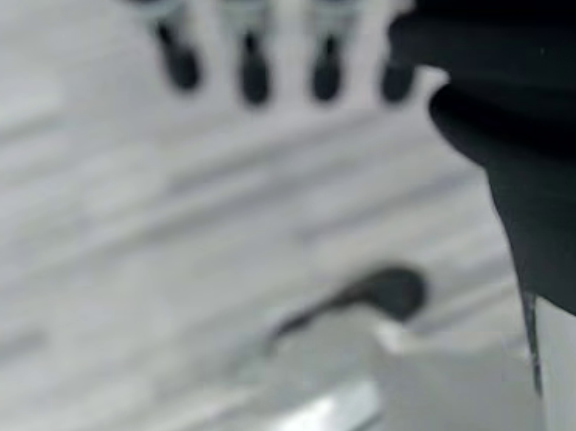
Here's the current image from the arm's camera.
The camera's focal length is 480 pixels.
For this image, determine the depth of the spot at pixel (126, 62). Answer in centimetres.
The spot at pixel (126, 62) sits about 70.6cm away.
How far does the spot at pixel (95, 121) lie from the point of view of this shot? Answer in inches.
About 26.8in from the camera.
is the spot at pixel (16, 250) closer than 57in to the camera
yes
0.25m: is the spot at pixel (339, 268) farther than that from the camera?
yes
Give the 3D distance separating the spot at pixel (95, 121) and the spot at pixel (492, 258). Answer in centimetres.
Approximately 57.1cm.
